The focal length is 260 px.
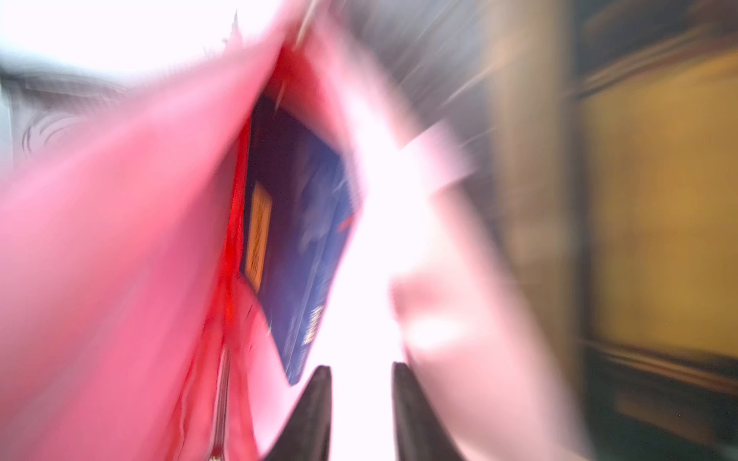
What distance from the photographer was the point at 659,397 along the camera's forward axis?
0.209 feet

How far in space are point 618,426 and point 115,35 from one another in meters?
0.803

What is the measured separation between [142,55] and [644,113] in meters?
0.793

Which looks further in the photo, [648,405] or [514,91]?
[514,91]

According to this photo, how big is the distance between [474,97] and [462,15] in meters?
0.033

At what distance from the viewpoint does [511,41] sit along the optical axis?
3.77 inches

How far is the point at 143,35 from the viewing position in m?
0.506

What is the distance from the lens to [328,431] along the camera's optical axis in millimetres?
84

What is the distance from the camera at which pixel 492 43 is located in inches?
3.96

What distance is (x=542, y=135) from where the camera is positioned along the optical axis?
0.092 m

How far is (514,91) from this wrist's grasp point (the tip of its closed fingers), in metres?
0.115

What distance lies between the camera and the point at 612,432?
2.85 inches

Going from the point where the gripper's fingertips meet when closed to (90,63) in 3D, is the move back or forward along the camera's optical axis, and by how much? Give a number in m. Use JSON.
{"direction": "forward", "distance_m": 0.459}

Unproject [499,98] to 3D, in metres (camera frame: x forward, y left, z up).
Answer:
(0.101, -0.055, 0.048)

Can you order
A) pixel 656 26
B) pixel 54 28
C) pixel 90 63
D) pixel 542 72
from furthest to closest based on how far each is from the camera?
pixel 90 63, pixel 54 28, pixel 542 72, pixel 656 26

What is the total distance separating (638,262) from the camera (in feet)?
0.211

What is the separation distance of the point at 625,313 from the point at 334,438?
0.149 m

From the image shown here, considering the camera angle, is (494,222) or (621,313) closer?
(621,313)

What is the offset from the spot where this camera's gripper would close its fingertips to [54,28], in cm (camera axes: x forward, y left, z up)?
(37.5, 55.7, 39.4)

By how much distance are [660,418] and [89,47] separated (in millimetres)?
860

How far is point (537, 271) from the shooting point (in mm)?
95

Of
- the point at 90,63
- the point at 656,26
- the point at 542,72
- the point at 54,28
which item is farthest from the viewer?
the point at 90,63

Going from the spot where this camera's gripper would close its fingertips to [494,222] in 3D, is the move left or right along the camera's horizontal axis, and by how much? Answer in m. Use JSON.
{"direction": "right", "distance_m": 0.057}

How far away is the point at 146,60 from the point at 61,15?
4.94 inches

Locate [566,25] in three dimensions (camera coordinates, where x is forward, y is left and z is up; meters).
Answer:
(0.084, -0.067, 0.062)

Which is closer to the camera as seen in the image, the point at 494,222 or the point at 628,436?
the point at 628,436

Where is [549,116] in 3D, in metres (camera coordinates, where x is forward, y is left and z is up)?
(0.090, -0.066, 0.037)
